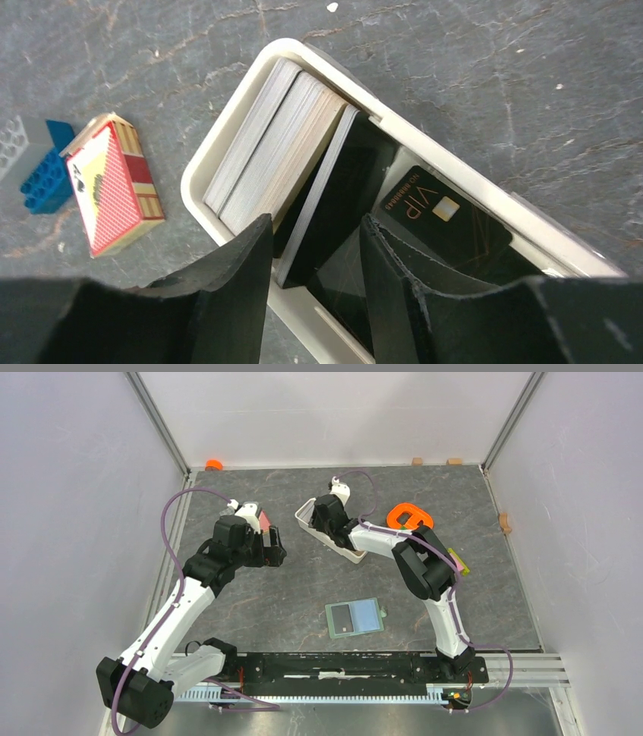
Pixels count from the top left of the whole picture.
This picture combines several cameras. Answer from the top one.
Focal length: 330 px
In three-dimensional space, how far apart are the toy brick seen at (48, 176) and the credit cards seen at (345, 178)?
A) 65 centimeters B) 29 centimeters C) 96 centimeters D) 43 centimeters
B
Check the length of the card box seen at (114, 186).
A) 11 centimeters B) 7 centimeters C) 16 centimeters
A
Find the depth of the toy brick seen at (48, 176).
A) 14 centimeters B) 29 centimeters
B
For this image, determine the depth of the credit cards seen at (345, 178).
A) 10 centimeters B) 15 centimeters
B
